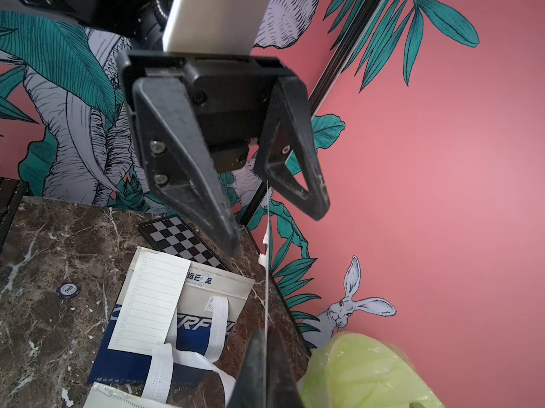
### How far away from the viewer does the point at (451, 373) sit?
~0.492 m

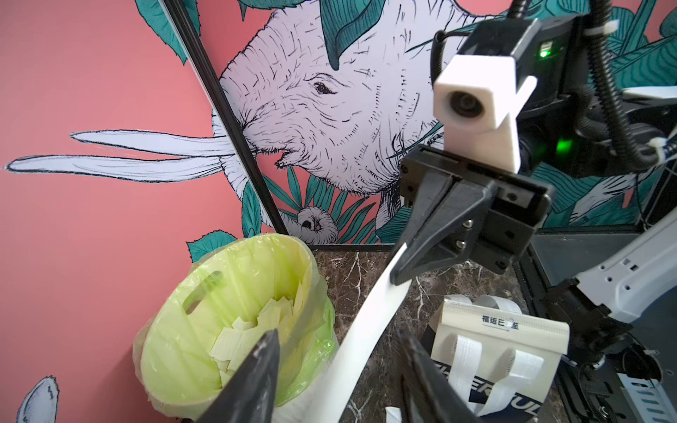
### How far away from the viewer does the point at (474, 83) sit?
~0.112 m

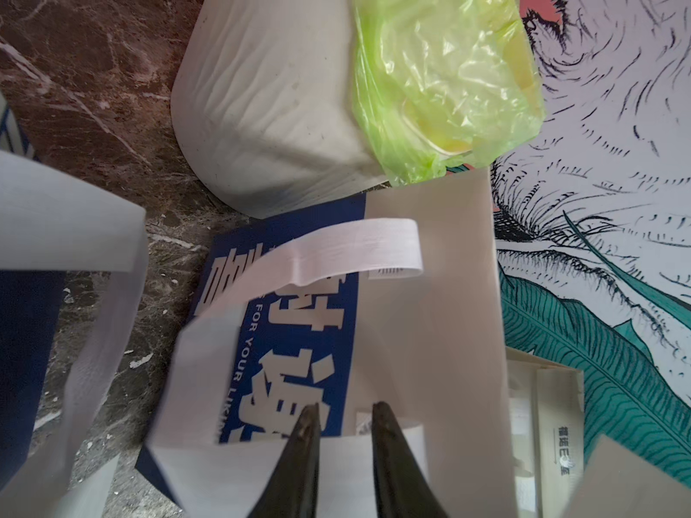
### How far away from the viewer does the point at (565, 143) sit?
~0.537 m

